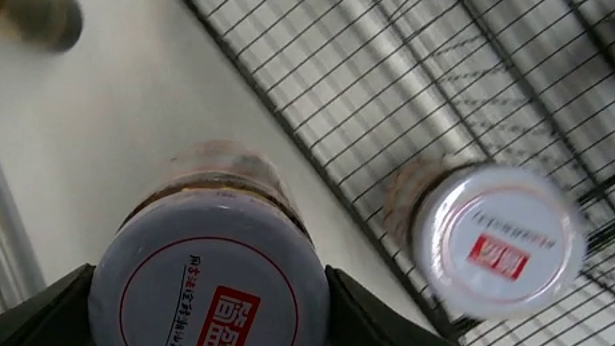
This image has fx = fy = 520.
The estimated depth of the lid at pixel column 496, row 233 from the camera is 196 millimeters.
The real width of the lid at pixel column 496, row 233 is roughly 62 millimeters.
